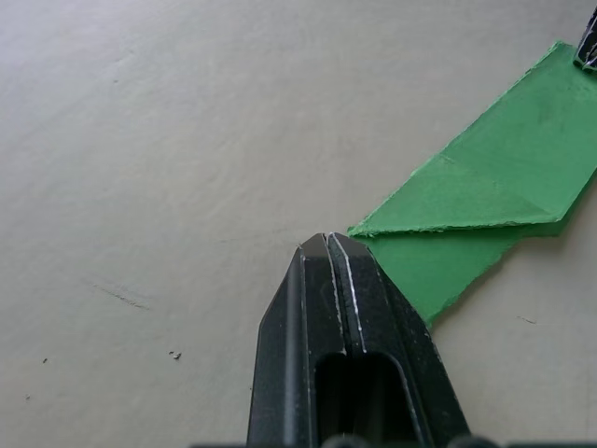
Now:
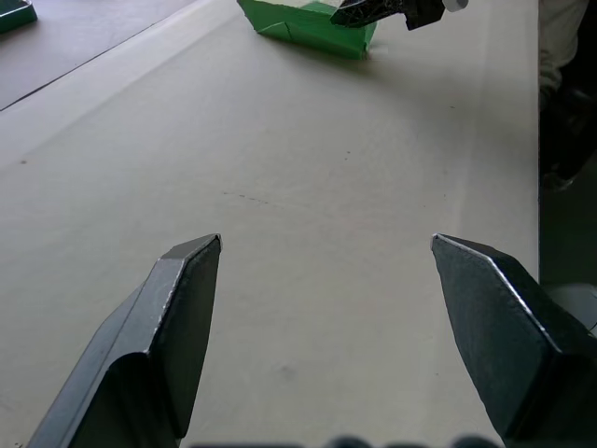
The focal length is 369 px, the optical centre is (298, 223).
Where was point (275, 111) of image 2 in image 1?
out of view
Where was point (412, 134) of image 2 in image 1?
out of view
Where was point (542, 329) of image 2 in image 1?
on the gripper
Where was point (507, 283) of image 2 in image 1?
on the gripper
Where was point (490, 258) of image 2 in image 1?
on the gripper
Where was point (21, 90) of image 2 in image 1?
out of view
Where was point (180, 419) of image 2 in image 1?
on the gripper
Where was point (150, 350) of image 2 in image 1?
on the gripper
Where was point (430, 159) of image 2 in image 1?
out of view
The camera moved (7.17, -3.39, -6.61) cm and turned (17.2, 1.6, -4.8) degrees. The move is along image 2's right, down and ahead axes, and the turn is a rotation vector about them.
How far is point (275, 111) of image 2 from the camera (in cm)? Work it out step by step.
In image 1: out of view, so can't triangulate
Estimated depth ≈ 30.4 cm
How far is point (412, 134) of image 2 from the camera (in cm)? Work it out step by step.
In image 1: out of view, so can't triangulate
Estimated depth ≈ 30.1 cm
